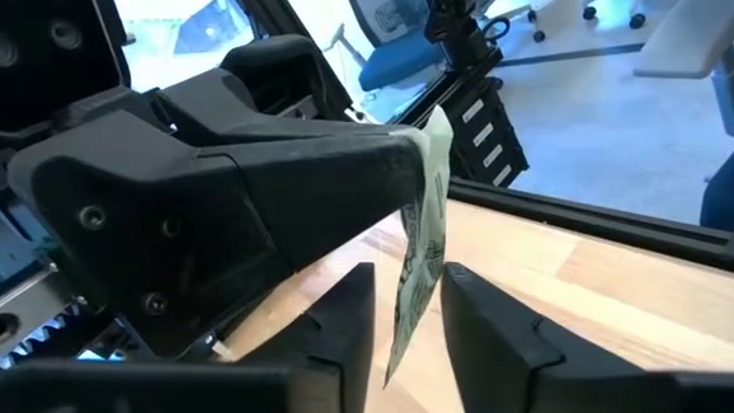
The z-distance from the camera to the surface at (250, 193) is 3.5 in.
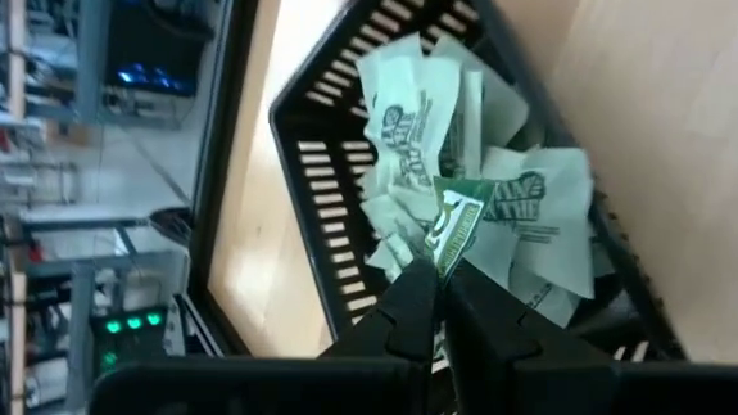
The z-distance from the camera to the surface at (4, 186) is 128.5 in.
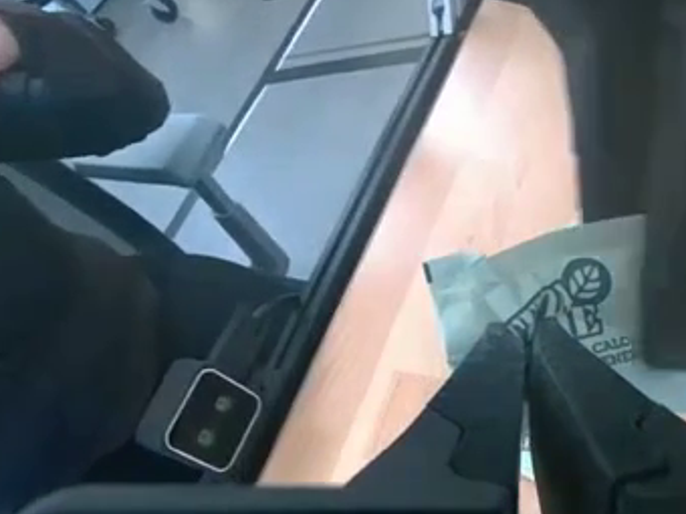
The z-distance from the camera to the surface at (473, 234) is 14.1 in.
